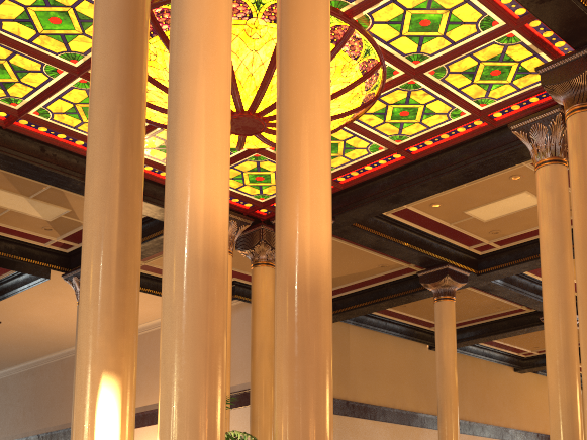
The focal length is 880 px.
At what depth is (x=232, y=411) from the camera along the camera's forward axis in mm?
16843

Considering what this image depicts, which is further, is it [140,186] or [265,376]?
[265,376]

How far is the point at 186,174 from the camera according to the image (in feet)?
15.9

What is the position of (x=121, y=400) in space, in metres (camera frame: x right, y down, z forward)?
(-0.98, 1.03, 5.03)

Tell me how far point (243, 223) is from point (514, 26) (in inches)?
202

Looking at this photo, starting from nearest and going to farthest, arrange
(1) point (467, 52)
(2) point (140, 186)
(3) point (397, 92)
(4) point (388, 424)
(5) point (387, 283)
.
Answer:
(2) point (140, 186), (1) point (467, 52), (3) point (397, 92), (5) point (387, 283), (4) point (388, 424)

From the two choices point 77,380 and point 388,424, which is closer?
point 77,380

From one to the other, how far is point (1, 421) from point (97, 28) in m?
19.9

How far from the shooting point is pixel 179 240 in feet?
15.5

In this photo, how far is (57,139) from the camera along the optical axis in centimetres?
1128

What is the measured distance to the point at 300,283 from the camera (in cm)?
523

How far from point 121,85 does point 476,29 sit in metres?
4.53

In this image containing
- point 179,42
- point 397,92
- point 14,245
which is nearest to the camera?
point 179,42

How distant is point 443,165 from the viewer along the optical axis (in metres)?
11.5

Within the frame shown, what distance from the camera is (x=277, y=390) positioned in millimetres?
5088

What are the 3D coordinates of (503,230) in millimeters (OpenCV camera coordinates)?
(3369, 164, 14159)

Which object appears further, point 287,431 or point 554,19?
point 554,19

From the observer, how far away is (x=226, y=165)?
4998 mm

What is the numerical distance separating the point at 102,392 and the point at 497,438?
18.3 metres

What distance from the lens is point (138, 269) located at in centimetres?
543

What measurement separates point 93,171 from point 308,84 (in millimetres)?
1416

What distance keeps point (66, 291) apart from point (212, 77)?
1312 centimetres

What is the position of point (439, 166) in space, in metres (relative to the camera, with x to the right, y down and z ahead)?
(1.87, -0.68, 11.55)
